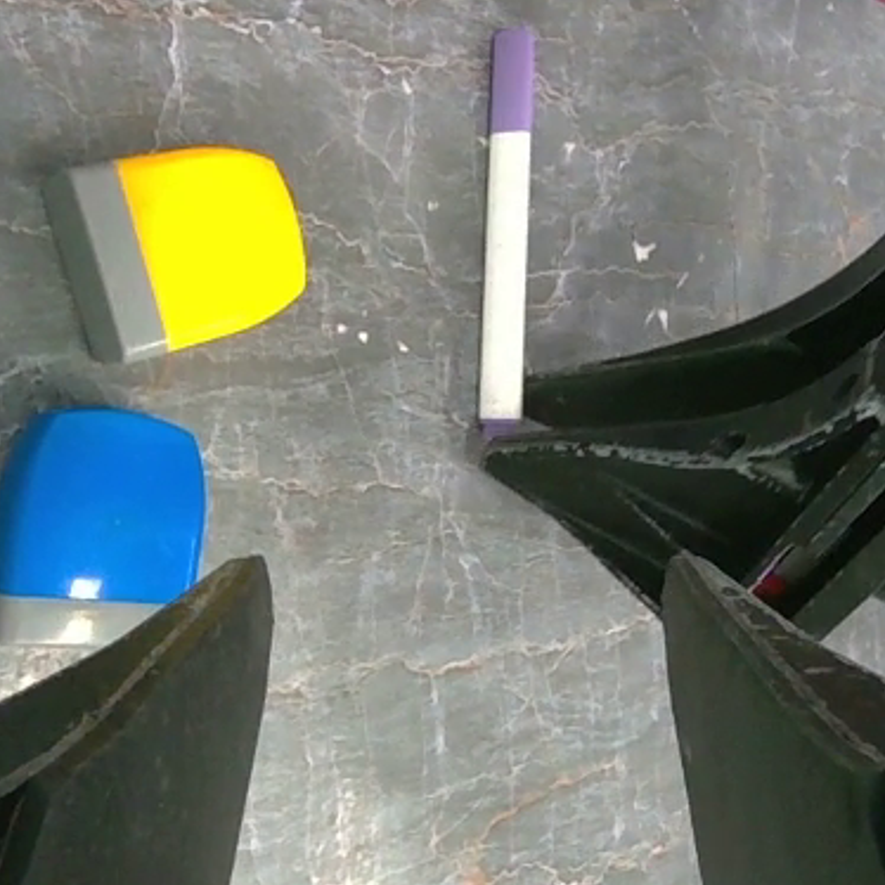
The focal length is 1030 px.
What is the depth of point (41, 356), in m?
0.23
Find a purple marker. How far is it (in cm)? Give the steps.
Pixel: (502, 332)
Endpoints: (499, 425), (514, 30)
Span in pixels = √((514 - 499)² + (425 - 30)²) = 395 px
True span ≈ 12.1 cm
Depth = focal length × true span / span in pixels = 1030 × 12.1 / 395 = 31.6 cm
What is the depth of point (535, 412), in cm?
31.5
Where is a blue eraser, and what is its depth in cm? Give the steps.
Pixel: (98, 517)
Endpoints: (79, 641), (116, 410)
Span in pixels = √((116 - 79)² + (641 - 410)²) = 234 px
True span ≈ 5.1 cm
Depth = focal length × true span / span in pixels = 1030 × 5.1 / 234 = 22.4 cm
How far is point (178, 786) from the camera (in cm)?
10.2
